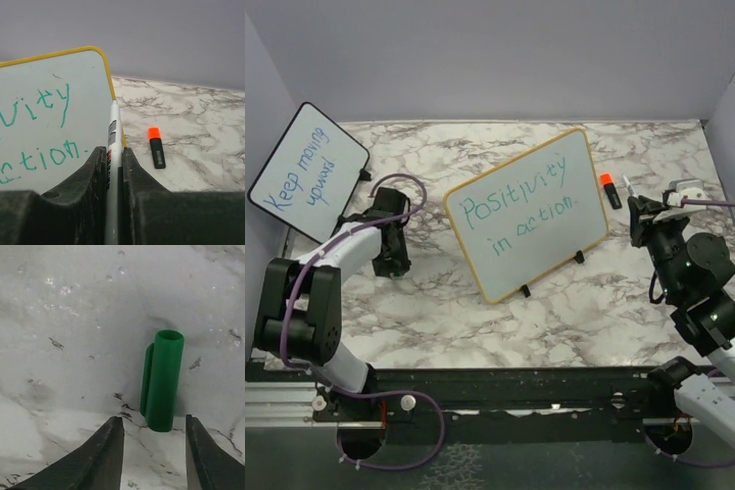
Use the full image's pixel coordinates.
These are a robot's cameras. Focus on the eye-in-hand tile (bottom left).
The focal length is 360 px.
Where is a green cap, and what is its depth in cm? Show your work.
Location: (163, 379)
Opposite edges: (142, 377), (178, 382)
Apparent size = sqrt((178 - 142)**2 + (382 - 377)**2) = 36 px
Physical size ~ 1.5 cm
Depth = focal length * physical size / apparent size = 360 * 1.5 / 36 = 15.0 cm
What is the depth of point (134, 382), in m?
0.149
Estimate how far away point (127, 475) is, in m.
0.177
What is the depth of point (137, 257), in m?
0.124
